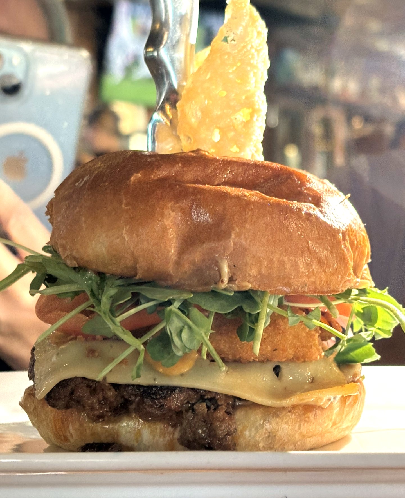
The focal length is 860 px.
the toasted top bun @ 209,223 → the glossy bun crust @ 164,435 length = 7.3 cm
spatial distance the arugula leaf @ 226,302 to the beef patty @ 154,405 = 4.2 cm
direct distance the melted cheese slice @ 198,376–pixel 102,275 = 4.6 cm
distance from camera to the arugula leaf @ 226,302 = 27.9 cm
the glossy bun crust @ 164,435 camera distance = 28.7 cm
